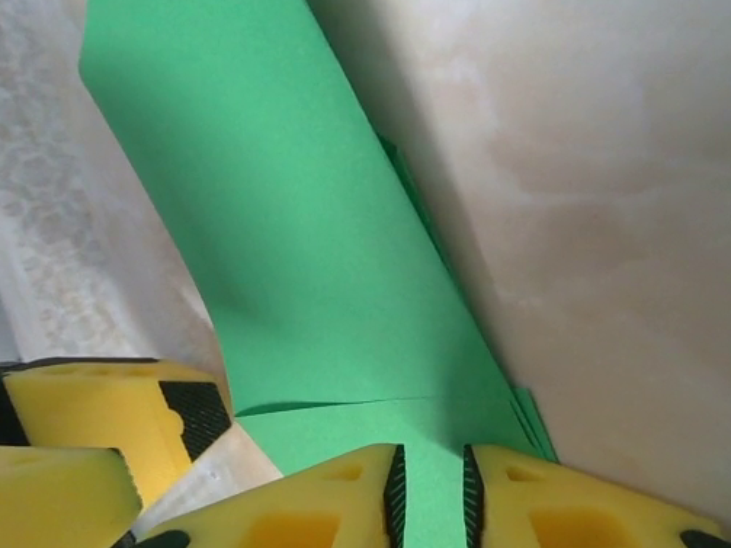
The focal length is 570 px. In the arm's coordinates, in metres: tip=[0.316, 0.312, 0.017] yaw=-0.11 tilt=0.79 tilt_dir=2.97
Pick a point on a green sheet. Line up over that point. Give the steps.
Green sheet: pixel (211, 73)
Where the gripper would land: (459, 454)
Gap right in the image ≈ -0.062 m
Gap up in the image ≈ 0.059 m
Image right, in the arm's axes = (cos(yaw), sin(yaw)) = (cos(-0.11), sin(-0.11)) = (0.994, -0.110)
Image up, in the arm's axes = (-sin(yaw), cos(yaw)) = (0.110, 0.994)
Move = gap right × image right + gap up × image up = -0.062 × (0.994, -0.110) + 0.059 × (0.110, 0.994) = (-0.055, 0.065) m
Goal = tip + move = (0.316, 0.312) + (-0.055, 0.065) = (0.261, 0.377) m
Distance to move = √((-0.055)² + 0.065²) = 0.085 m
Lined up already (within 0.02 m)? 0.085 ≥ 0.02, so no
